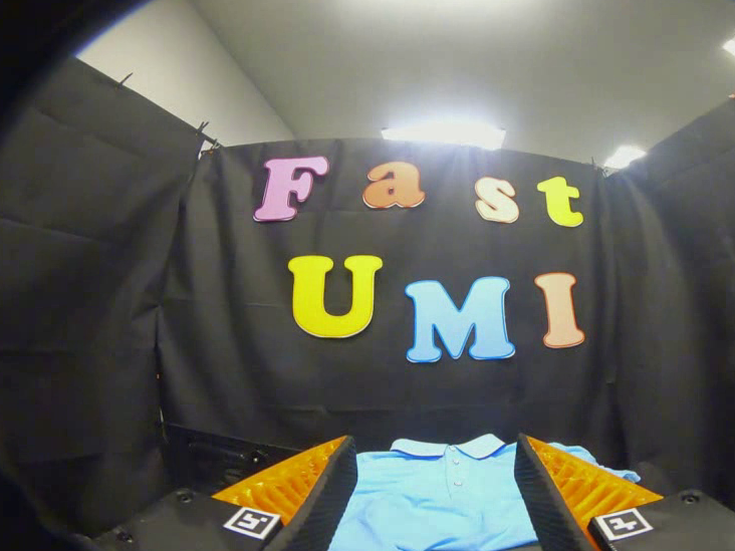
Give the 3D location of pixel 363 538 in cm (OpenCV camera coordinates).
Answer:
(-2.5, 28.3, 21.9)

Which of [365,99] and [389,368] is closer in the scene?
[389,368]

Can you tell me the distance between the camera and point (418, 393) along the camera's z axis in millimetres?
968

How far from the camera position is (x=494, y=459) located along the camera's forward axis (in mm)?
377

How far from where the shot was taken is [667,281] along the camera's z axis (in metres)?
0.731

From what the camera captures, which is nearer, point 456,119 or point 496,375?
point 496,375

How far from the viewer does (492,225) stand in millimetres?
1118

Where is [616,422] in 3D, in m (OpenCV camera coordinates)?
(0.823, 0.566, 0.772)

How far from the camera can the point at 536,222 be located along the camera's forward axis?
3.612 feet

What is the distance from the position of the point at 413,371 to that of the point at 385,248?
49.2 centimetres

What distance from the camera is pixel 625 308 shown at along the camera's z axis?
2.885 feet

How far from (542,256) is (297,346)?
0.918m

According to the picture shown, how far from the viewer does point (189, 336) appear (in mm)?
998

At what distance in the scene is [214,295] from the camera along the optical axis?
3.533ft

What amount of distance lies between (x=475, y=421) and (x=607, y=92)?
9.113ft

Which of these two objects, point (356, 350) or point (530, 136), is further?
point (530, 136)

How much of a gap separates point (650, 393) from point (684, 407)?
14.3cm

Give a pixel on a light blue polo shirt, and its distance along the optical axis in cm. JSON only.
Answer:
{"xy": [426, 506], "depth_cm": 27.5}
